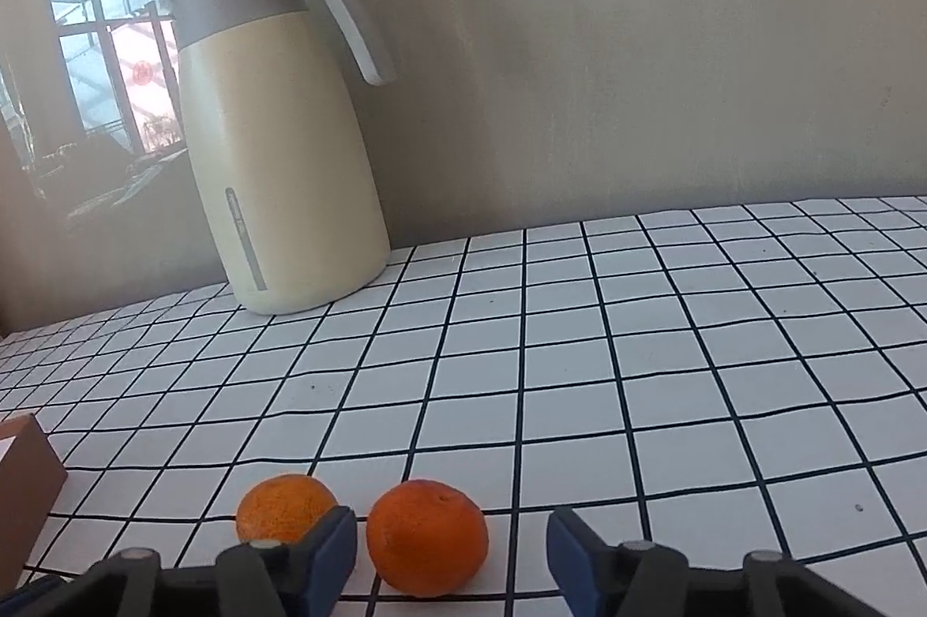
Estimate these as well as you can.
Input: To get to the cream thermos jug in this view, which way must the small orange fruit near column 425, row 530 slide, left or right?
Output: left
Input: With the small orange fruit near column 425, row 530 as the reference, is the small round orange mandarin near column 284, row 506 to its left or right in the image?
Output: left
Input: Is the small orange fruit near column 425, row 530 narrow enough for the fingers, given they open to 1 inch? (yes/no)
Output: no
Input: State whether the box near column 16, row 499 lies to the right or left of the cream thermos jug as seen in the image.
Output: left
